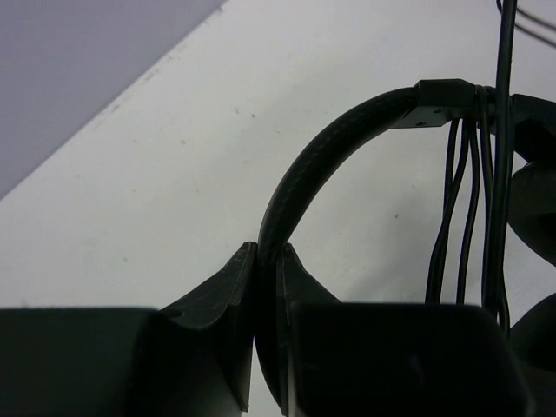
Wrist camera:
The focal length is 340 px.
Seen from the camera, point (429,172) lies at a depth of 38.8 centimeters.
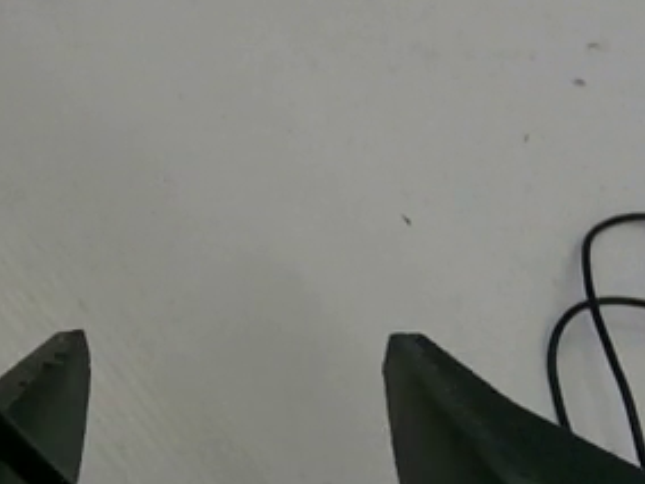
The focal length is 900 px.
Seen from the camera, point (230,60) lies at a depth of 40.0 centimeters.
